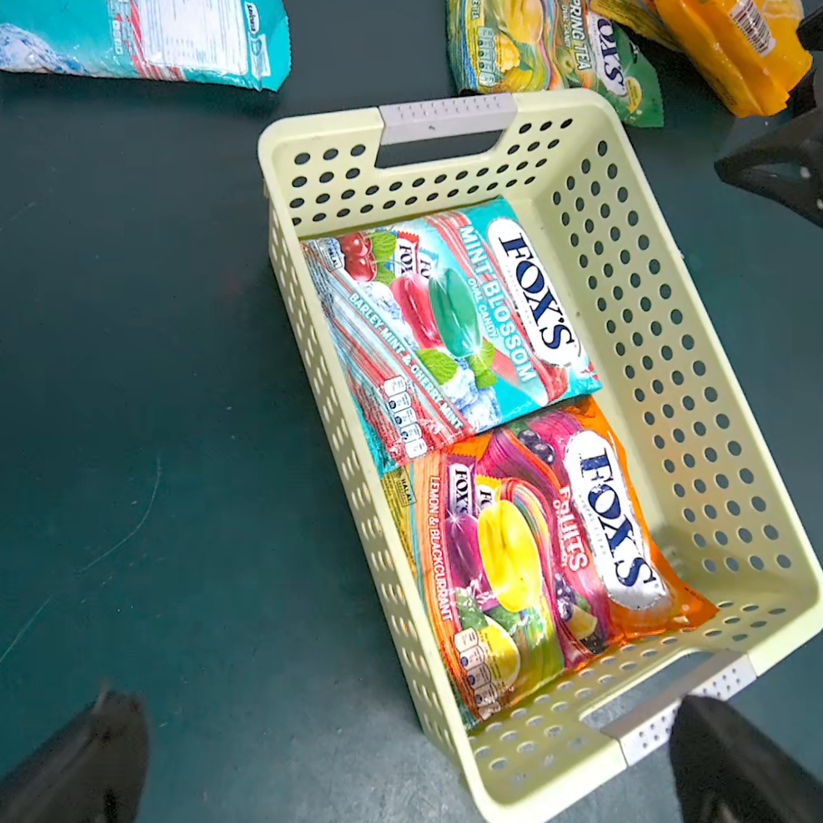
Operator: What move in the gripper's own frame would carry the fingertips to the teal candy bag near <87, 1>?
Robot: Left: 178 millimetres / up: 138 millimetres / forward: 311 millimetres
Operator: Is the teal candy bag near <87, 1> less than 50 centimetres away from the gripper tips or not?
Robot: Yep
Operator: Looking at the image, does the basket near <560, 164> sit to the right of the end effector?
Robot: Yep
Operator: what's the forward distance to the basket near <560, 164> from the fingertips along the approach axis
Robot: About 325 millimetres
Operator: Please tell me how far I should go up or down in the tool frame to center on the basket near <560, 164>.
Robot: Up: 58 millimetres
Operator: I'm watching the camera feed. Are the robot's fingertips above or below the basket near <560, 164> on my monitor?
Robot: Below
